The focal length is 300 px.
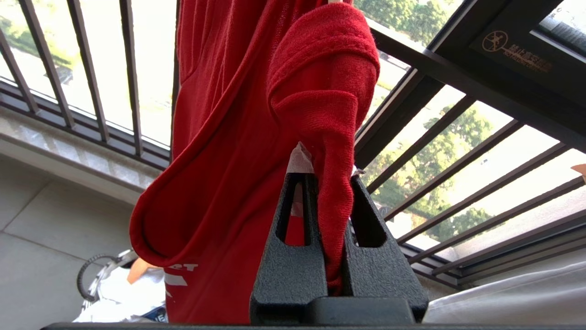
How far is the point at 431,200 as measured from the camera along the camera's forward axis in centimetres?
91.4

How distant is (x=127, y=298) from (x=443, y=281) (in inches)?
43.58

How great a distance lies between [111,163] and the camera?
3.376 ft

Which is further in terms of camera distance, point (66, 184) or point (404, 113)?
point (66, 184)

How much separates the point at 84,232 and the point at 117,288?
475 mm

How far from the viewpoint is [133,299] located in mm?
842

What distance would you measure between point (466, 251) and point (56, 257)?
1541 mm

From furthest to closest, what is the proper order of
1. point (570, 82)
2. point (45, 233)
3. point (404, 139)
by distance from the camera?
point (45, 233) → point (404, 139) → point (570, 82)

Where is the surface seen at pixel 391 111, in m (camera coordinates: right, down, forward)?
(0.229, -0.130, 0.693)

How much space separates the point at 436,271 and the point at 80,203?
1460 millimetres

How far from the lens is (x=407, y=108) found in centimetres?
68.6

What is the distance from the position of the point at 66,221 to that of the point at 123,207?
205 mm

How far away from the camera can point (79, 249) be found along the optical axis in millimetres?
1154

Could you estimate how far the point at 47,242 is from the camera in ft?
3.71

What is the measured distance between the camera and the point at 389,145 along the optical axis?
80.4cm

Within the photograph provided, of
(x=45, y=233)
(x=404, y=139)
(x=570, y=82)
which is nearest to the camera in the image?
(x=570, y=82)

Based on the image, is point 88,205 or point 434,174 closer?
point 434,174

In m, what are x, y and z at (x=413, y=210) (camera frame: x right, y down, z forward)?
(0.395, 0.141, 0.975)

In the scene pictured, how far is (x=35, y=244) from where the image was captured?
3.662ft

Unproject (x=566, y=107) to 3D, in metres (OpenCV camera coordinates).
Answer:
(0.523, -0.115, 0.562)

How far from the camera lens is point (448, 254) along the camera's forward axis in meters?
1.15

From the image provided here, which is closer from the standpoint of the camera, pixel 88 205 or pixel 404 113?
pixel 404 113

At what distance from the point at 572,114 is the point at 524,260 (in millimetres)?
598
